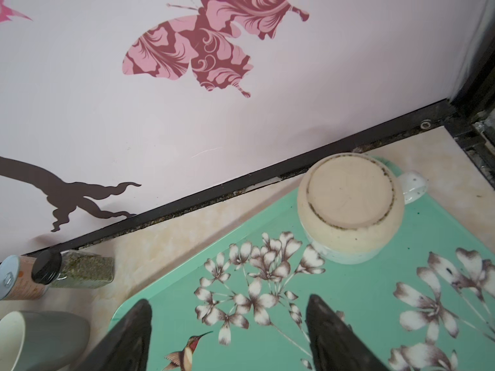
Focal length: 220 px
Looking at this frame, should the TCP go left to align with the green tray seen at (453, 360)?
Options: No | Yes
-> No
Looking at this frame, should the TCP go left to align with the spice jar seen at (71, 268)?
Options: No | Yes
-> Yes
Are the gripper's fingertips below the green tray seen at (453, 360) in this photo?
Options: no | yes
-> no
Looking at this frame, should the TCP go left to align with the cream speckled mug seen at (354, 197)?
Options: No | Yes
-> No
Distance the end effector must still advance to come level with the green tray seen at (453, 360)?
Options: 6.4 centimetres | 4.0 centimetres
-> 4.0 centimetres
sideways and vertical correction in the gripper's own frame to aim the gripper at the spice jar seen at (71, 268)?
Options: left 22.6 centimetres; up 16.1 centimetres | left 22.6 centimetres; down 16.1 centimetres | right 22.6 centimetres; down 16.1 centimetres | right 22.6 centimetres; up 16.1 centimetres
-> left 22.6 centimetres; down 16.1 centimetres
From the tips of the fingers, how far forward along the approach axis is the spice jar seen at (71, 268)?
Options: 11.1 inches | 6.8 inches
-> 6.8 inches
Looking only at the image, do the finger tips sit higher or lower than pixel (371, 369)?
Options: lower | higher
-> higher
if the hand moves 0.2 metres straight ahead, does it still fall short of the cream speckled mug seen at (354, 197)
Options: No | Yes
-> No
